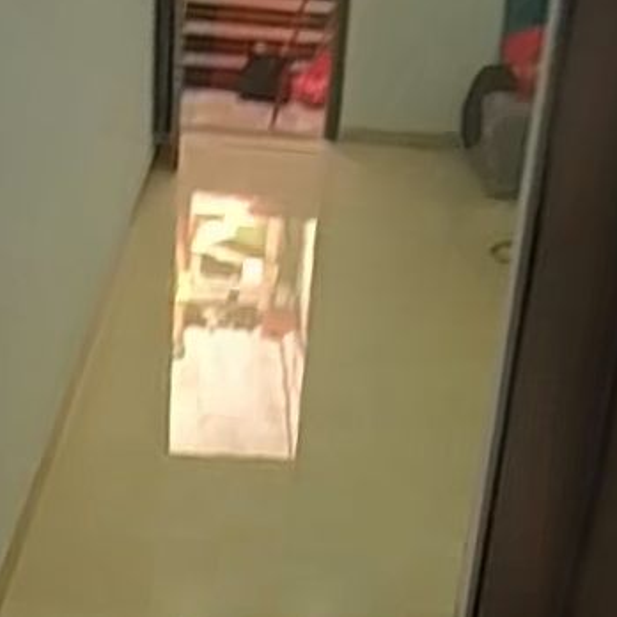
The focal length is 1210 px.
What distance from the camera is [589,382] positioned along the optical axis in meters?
1.979

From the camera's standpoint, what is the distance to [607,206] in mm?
1922

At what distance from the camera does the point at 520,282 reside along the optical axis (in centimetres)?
199.1

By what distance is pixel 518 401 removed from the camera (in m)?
2.029

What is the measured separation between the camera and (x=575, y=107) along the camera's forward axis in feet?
6.256

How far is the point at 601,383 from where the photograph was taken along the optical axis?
1.969 m

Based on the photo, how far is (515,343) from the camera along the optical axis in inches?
79.42

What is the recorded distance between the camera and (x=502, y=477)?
207.6cm
